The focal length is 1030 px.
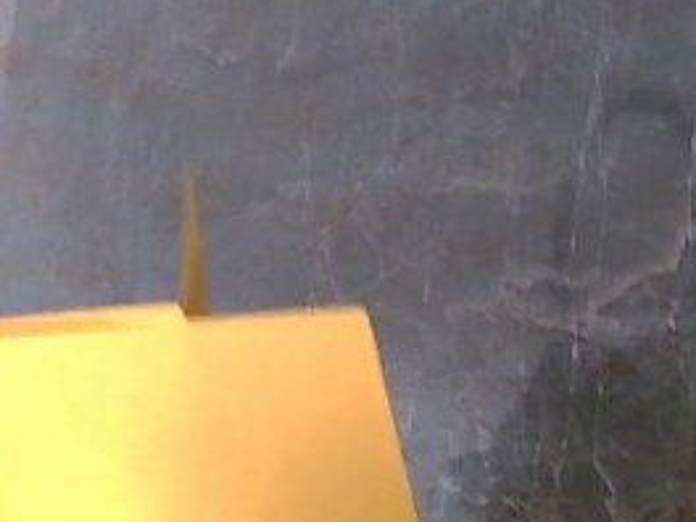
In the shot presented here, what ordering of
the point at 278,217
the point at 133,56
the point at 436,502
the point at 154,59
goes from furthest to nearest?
the point at 133,56, the point at 154,59, the point at 278,217, the point at 436,502

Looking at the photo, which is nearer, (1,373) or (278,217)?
(1,373)

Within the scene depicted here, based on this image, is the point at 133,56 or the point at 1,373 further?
the point at 133,56

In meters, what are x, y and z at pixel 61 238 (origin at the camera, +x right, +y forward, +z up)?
(-0.123, 0.442, 0.009)

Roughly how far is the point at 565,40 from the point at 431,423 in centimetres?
6.8

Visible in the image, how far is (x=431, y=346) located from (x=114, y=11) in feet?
0.883

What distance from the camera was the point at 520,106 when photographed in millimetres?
174

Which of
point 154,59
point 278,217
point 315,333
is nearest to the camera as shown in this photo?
point 315,333

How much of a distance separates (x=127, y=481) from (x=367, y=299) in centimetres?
12.0

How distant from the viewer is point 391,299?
201 millimetres

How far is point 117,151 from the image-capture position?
0.382 m

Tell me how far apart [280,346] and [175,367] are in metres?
0.012

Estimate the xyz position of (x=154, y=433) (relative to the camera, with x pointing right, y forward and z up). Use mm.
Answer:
(-17, 87, -15)

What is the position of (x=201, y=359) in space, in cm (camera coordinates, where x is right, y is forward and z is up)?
(-1.2, 8.1, -0.8)

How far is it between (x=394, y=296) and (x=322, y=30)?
75 mm

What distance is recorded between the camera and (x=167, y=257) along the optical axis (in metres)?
0.317

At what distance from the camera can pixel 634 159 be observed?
0.149m

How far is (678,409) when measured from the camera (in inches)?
5.27

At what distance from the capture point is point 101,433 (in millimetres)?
91

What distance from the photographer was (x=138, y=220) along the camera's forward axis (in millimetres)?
349

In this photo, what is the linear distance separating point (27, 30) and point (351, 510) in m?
0.525

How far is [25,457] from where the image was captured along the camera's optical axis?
3.93 inches
